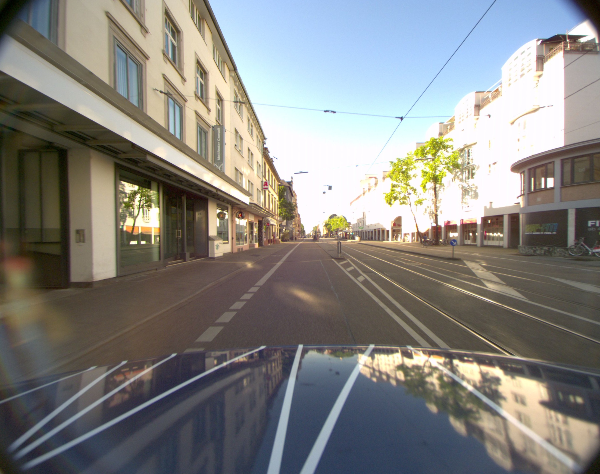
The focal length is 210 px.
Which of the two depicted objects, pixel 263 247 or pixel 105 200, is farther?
pixel 263 247

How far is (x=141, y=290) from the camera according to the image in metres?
5.98

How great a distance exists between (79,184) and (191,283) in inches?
152

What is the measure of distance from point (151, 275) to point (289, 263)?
6.81 meters

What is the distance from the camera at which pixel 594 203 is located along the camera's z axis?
11908 mm

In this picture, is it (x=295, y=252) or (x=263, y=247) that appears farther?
(x=263, y=247)

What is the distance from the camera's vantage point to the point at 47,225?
541cm

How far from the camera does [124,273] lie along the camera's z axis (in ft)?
20.8

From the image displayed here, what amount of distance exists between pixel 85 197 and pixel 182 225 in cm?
456

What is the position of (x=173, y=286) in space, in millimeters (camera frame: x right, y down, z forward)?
(-3942, 1466, 6518)

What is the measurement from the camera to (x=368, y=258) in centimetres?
1515

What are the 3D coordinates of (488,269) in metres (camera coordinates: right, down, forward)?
(9.04, 1.44, 10.19)

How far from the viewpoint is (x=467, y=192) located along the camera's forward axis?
26.4 m

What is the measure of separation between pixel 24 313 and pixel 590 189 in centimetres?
2372

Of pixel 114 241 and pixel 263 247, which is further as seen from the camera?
pixel 263 247

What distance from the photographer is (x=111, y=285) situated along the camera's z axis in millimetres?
6022

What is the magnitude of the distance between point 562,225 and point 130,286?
22.2 meters

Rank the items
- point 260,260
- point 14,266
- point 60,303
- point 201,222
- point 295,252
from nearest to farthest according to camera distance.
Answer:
point 60,303 → point 14,266 → point 201,222 → point 260,260 → point 295,252

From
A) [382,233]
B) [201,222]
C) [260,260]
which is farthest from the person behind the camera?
[382,233]

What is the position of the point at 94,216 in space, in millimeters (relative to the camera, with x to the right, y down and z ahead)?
(-5416, -608, 5530)

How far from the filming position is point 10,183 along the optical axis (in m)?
5.28

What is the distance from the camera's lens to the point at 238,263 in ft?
38.0

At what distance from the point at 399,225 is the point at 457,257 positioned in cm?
3895
